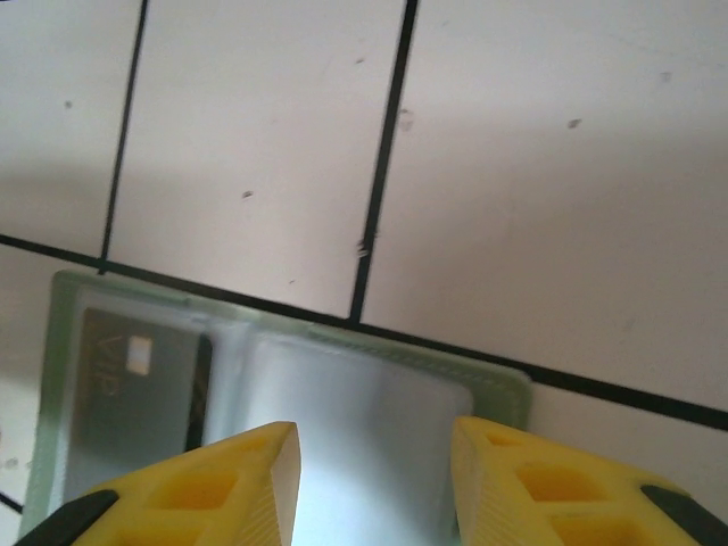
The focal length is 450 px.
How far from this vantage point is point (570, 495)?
7.1 centimetres

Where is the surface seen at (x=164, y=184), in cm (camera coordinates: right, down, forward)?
(-6.6, -3.1, 14.8)

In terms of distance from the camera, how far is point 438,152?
112 millimetres

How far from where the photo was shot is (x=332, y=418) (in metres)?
0.120

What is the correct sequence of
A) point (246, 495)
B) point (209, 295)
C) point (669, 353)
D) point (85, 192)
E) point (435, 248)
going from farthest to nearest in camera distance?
point (85, 192) → point (209, 295) → point (435, 248) → point (669, 353) → point (246, 495)

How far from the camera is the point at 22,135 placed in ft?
0.589

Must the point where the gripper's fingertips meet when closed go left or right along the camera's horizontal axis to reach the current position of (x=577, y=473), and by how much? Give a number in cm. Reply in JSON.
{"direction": "right", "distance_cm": 3.1}

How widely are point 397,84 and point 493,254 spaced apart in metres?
0.051

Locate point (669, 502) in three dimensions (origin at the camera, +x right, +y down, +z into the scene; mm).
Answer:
(40, 30, 59)

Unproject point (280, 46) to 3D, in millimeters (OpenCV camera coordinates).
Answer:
(-25, -68, 132)

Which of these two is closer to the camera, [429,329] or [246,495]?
[246,495]

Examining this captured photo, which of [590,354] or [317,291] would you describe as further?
[317,291]

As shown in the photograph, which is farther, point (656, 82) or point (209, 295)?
point (209, 295)

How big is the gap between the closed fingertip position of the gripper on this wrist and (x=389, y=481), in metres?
0.028

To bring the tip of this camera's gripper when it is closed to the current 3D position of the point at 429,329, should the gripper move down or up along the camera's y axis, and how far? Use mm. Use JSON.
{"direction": "up", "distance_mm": 22}

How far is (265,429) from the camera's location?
8.5 cm

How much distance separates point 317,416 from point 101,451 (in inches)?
3.17

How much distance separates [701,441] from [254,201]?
0.123 meters

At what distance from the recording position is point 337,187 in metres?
0.123

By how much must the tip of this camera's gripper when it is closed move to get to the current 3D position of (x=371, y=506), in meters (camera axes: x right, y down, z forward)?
(0.000, 0.024, 0.022)

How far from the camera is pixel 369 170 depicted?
0.119 m

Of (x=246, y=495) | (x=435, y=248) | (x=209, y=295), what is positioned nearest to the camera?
(x=246, y=495)

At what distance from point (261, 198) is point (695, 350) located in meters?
0.113

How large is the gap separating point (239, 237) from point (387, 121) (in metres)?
0.055

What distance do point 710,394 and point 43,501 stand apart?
20.8 centimetres

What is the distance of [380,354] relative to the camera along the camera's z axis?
11.6 centimetres

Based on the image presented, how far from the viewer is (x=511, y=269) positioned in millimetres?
104
